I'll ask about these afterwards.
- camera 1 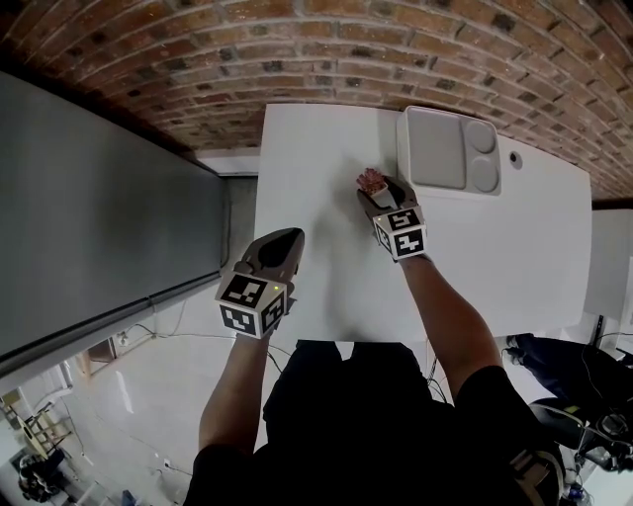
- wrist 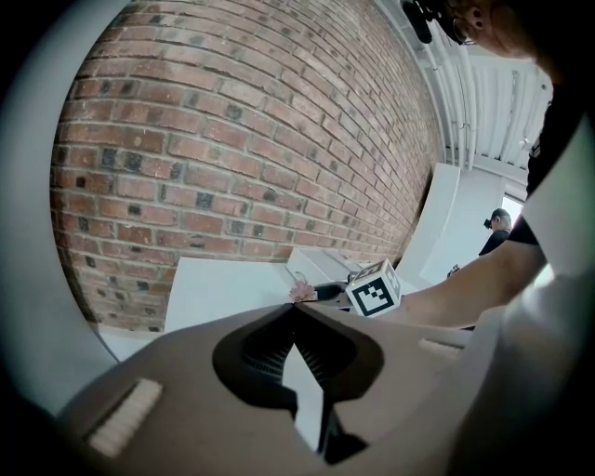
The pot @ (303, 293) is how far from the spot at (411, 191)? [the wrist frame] 127.3 centimeters
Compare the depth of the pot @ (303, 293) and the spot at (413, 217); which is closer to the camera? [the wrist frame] the pot @ (303, 293)
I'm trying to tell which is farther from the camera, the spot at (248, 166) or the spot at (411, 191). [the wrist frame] the spot at (411, 191)
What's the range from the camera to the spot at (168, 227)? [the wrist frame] 29.3 centimeters
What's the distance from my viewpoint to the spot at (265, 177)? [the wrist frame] 37.5 centimeters
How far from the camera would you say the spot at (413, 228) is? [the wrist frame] 136.5 centimeters
